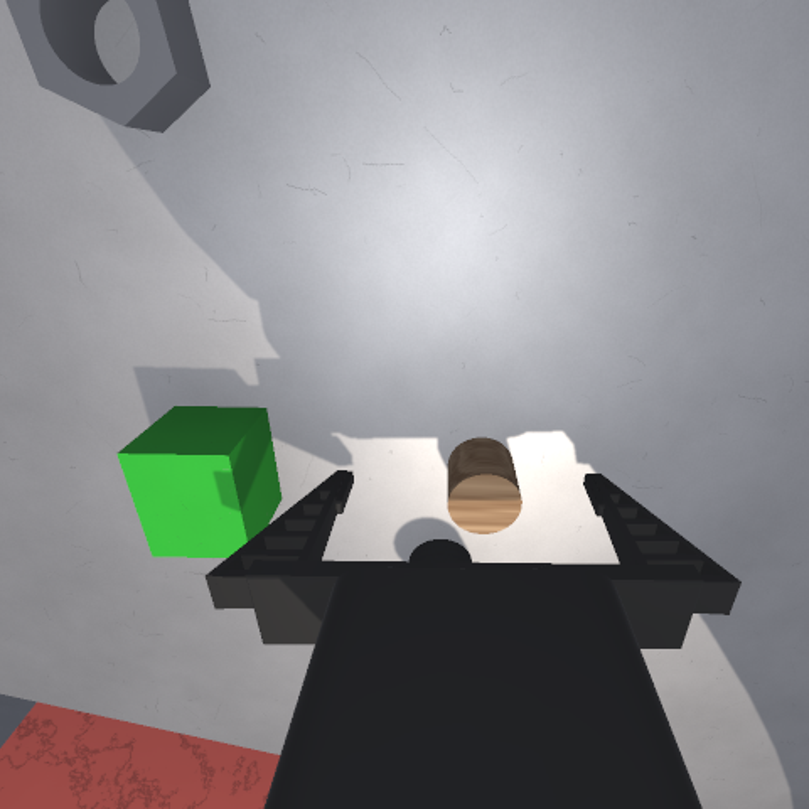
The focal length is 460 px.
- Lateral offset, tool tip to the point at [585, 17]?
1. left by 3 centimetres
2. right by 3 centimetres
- 2
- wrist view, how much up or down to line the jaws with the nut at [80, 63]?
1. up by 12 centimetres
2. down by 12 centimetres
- 1
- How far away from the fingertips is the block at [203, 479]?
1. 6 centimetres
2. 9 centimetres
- 2
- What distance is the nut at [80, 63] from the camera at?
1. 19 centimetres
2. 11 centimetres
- 2
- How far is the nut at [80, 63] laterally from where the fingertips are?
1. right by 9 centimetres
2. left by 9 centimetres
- 2
